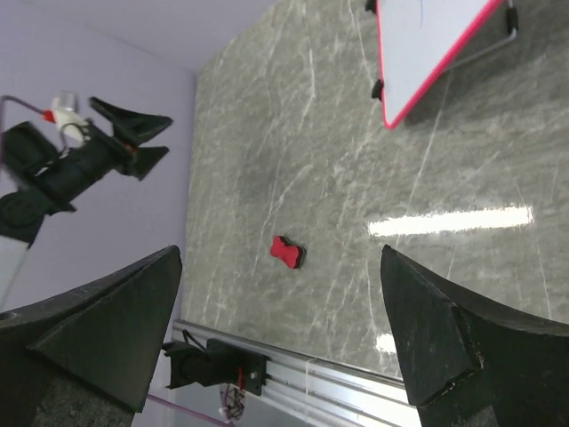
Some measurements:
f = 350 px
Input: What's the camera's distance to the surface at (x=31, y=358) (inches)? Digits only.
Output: 2.6
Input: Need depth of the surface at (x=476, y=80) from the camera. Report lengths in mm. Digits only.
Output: 409
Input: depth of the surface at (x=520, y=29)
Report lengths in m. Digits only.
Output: 0.380
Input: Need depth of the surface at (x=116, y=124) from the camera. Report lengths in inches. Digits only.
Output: 20.7
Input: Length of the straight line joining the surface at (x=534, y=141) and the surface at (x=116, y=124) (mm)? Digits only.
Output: 549
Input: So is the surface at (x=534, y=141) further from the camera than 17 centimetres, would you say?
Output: Yes
